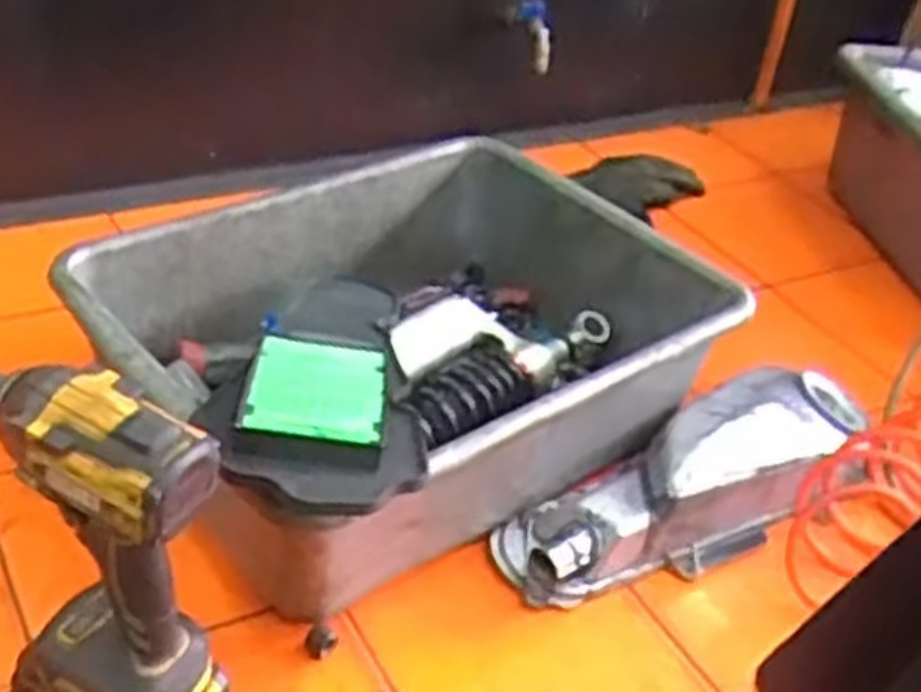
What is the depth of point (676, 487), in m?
0.840
